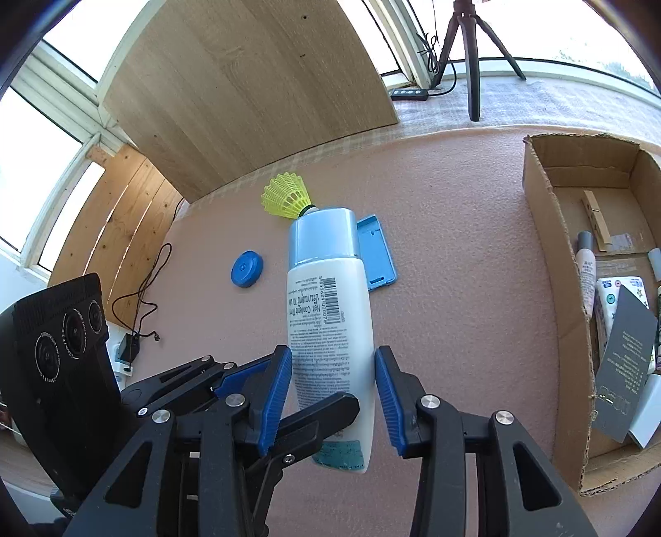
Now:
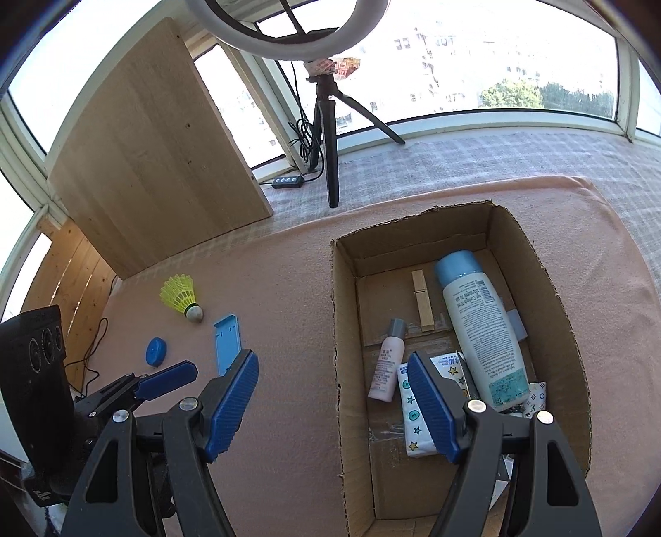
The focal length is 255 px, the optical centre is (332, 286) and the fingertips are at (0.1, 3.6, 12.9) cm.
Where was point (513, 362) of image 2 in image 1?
out of view
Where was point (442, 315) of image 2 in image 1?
[617, 237]
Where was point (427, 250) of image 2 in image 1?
[590, 174]
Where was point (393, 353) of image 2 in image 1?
[593, 267]
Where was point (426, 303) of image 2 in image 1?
[603, 223]
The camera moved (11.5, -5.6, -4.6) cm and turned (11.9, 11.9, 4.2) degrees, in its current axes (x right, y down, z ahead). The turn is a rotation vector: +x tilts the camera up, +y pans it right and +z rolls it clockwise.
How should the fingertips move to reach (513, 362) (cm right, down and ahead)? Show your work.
Same point in image 1: out of view, so can't triangulate
Estimated depth ~ 14.6 cm
Right of the camera ~ 13.3 cm
Down from the camera ~ 5.6 cm
From the fingertips = (right, down, depth) - fingertips = (13.3, 5.6, 14.6) - (0.1, 3.6, 12.9) = (13.2, 2.0, 1.7) cm
Would the fingertips close on that exact spot? no
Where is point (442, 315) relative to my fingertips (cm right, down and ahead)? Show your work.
Same point in image 1: (617, 237)
Lens distortion: too large to triangulate
Estimated depth ~ 22.0 cm
Right of the camera ~ 10.3 cm
Down from the camera ~ 2.7 cm
From the fingertips = (right, down, depth) - fingertips = (10.3, 2.7, 22.0) - (0.1, 3.6, 12.9) = (10.2, -0.9, 9.1) cm
Would the fingertips close on that exact spot? no
